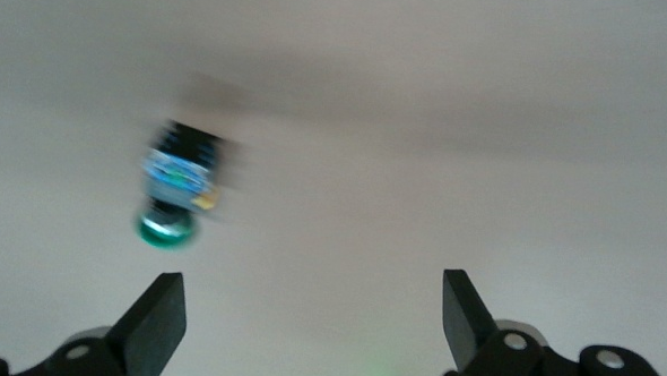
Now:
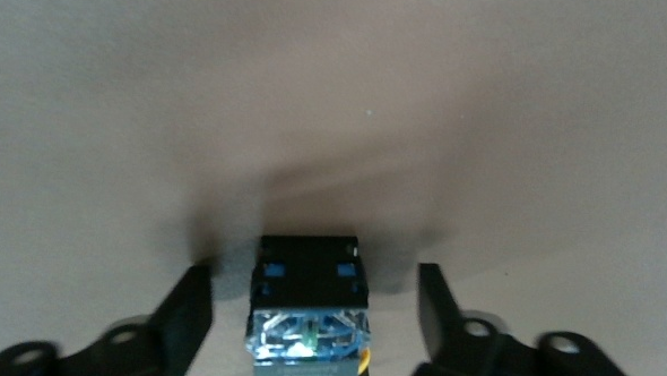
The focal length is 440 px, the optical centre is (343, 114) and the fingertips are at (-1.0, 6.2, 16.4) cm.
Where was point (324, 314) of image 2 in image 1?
[189, 166]
